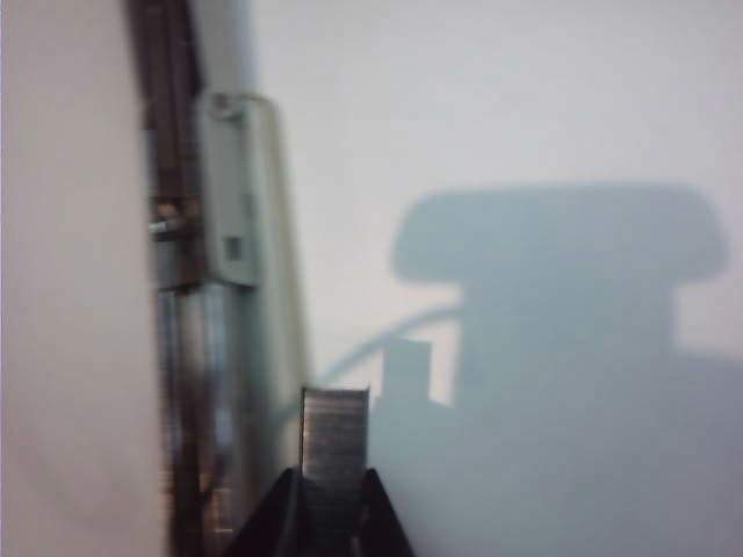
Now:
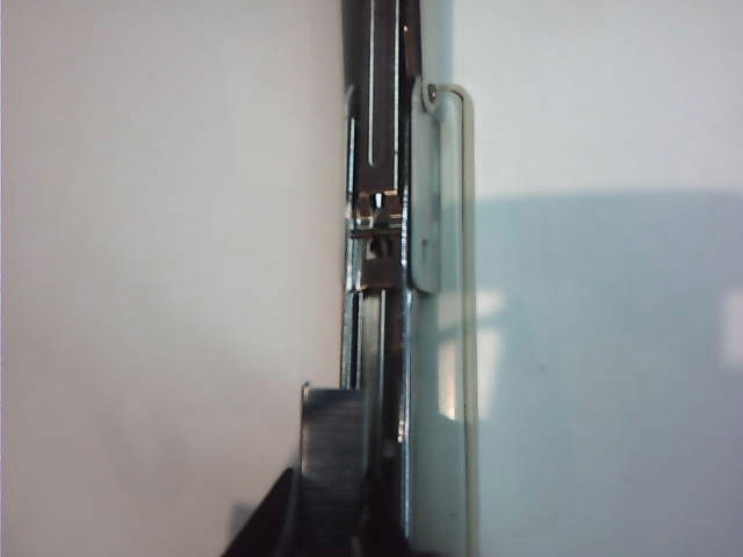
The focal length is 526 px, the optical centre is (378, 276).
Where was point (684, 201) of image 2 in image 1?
[463, 184]
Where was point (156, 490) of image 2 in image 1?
[22, 504]
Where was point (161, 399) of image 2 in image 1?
[21, 416]
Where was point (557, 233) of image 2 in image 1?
[363, 222]
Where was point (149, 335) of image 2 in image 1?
[4, 356]
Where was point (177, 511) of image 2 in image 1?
[43, 522]
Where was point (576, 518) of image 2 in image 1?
[395, 476]
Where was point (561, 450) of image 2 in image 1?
[379, 417]
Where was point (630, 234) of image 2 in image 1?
[422, 218]
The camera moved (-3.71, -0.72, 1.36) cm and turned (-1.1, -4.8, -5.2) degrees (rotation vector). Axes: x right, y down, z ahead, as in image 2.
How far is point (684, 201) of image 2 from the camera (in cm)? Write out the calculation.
Same point in image 1: (463, 184)
Lens distortion: small
Without the rotation = (463, 184) rotated by (1.1, 4.8, 5.2) degrees = (518, 182)
Shift in x = 518 - 684 = -166 px
Pixels from centre = 518 - 378 = 140 px
Depth = (focal length * move right - pixels from centre * move ahead) / shift = (526 * (-3.71) - 140 * 1.36) / (-166) = (-1951.46 - 190.4) / (-166) = -2141.86 / (-166) = 12.9 cm
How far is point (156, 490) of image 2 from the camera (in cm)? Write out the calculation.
Same point in image 1: (22, 504)
Lens distortion: small
Without the rotation = (22, 504) rotated by (1.1, 4.8, 5.2) degrees = (68, 452)
Shift in x = 68 - 156 = -88 px
Pixels from centre = 68 - 378 = -310 px
Depth = (focal length * move right - pixels from centre * move ahead) / shift = (526 * (-3.71) - (-310) * 1.36) / (-88) = (-1951.46 - (-421.6)) / (-88) = -1529.86 / (-88) = 17.4 cm
